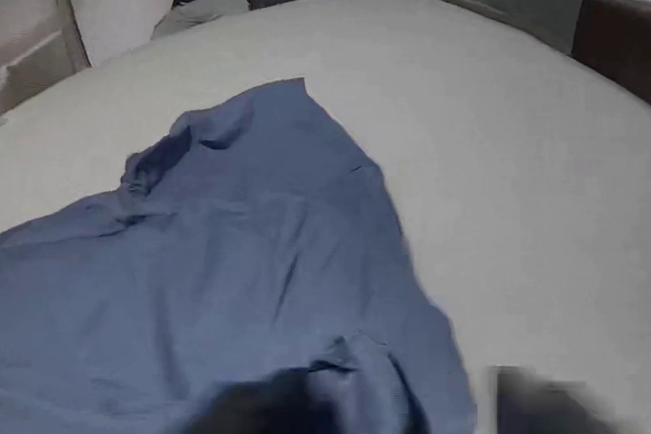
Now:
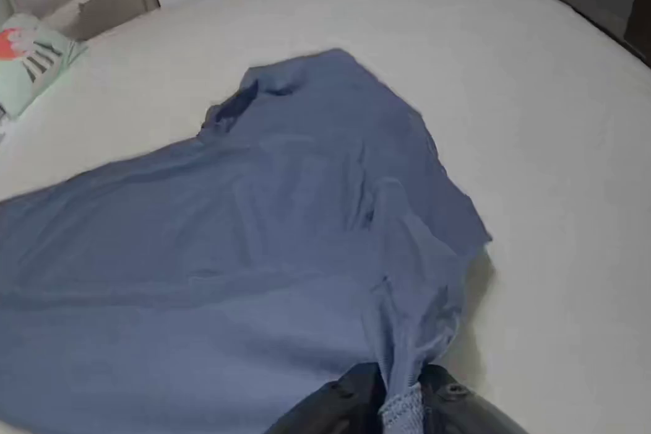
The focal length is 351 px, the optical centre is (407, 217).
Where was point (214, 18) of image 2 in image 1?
[121, 83]
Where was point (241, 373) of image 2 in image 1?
out of view
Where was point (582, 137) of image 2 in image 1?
[605, 223]
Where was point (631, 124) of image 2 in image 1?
out of view
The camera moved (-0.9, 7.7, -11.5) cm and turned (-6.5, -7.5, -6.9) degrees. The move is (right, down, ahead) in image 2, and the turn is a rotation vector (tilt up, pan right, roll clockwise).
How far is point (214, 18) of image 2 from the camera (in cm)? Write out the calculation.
Same point in image 1: (121, 83)
Lens distortion: too large to triangulate
Depth ≈ 67.7 cm
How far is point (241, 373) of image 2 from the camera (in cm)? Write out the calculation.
Same point in image 1: out of view, so can't triangulate
Depth ≈ 15.5 cm
